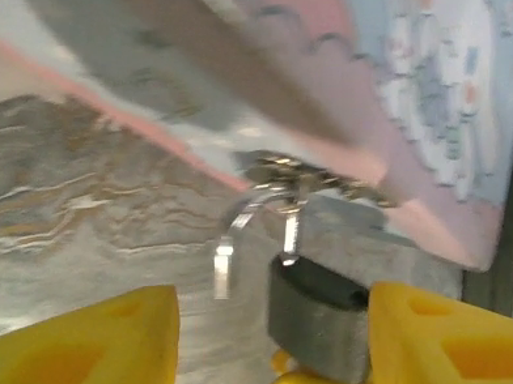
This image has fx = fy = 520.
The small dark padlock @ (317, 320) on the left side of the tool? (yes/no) No
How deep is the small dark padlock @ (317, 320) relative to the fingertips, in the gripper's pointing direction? ~0.028 metres
